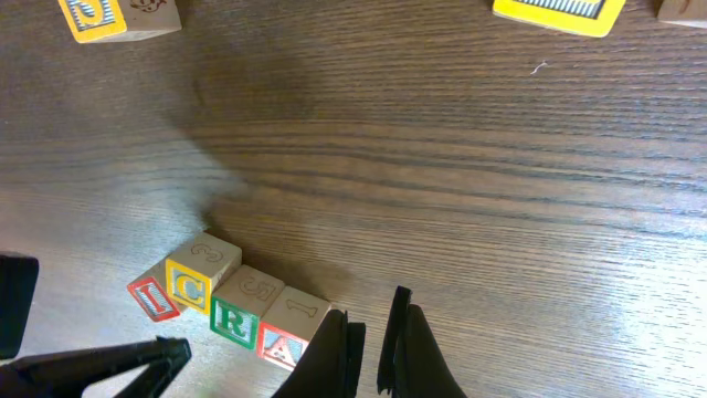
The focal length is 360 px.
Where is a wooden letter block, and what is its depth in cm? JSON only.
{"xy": [207, 258], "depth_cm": 20.3}
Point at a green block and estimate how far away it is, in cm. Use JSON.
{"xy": [234, 322], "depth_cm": 19.7}
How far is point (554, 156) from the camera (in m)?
0.139
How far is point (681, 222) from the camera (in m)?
0.134
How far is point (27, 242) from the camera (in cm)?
29.5
